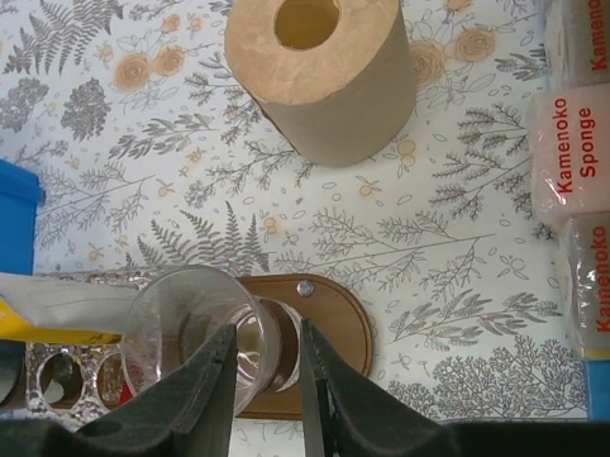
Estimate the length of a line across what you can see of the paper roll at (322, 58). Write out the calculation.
Real size: about 10.3 cm
Opposite edges: (235, 76), (406, 42)
Apparent size = sqrt((406 - 235)^2 + (76 - 42)^2) = 174 px
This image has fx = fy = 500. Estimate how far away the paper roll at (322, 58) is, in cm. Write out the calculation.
Depth = focal length * real size / apparent size = 500 * 10.3 / 174 = 29.6 cm
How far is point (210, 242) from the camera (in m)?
0.41
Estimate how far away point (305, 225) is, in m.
0.38
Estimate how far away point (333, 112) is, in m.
0.29
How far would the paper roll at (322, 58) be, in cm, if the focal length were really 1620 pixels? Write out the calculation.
Depth = focal length * real size / apparent size = 1620 * 10.3 / 174 = 95.9 cm
